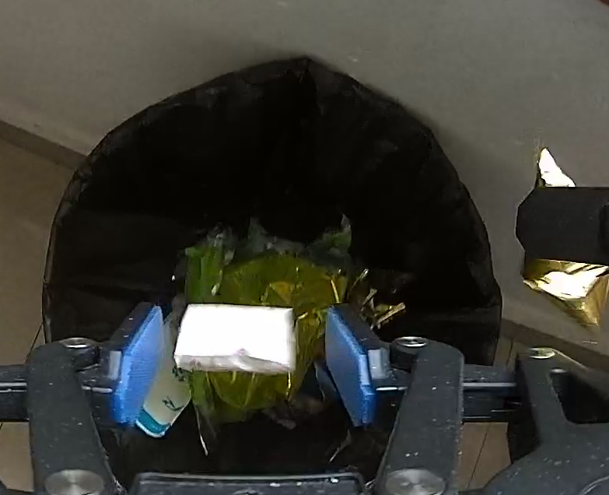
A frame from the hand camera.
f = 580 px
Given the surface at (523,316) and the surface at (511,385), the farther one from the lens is the surface at (523,316).
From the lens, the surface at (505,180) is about 403 millimeters away.
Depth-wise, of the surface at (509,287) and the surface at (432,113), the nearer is the surface at (432,113).
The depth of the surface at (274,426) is 430 millimeters.
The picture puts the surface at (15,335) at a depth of 639 millimeters.
